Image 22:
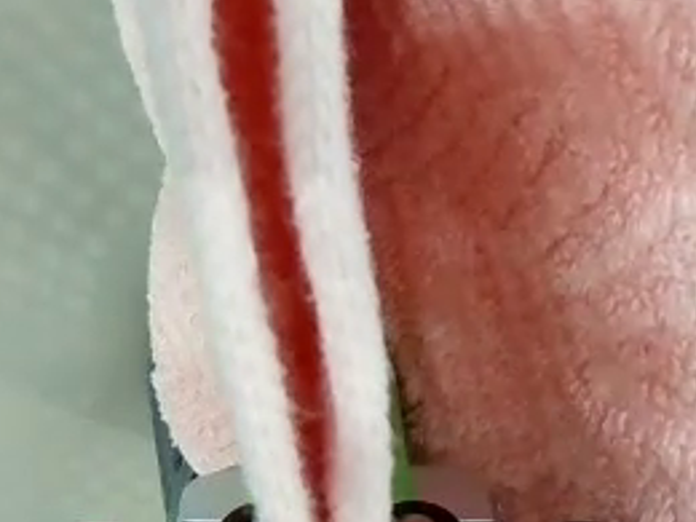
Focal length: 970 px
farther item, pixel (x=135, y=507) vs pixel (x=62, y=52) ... Pixel (x=135, y=507)
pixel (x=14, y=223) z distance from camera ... 54.0 cm
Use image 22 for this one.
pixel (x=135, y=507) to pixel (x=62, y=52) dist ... 30.9 cm
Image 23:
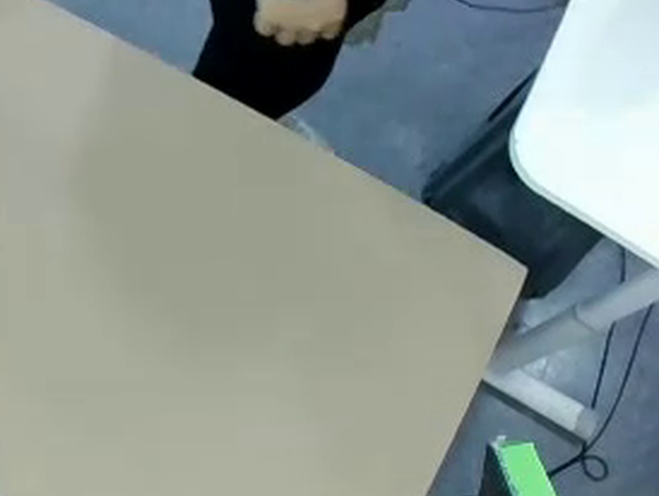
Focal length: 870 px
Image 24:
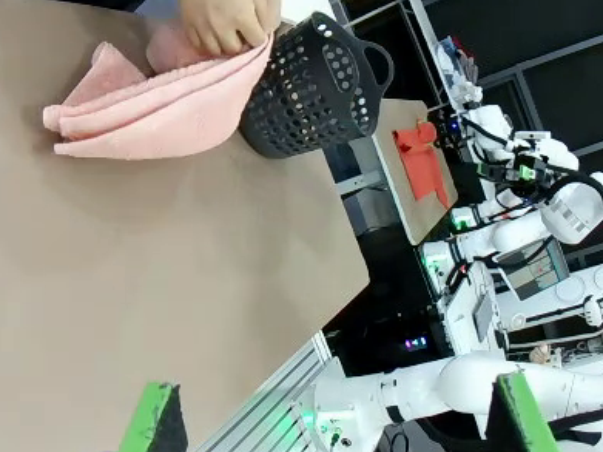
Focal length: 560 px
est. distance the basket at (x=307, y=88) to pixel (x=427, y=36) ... 346.9 cm
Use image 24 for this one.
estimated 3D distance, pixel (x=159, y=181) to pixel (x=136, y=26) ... 25.0 cm
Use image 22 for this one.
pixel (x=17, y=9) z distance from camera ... 49.8 cm
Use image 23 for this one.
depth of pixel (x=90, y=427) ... 68.7 cm
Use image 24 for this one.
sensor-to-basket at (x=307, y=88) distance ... 87.5 cm
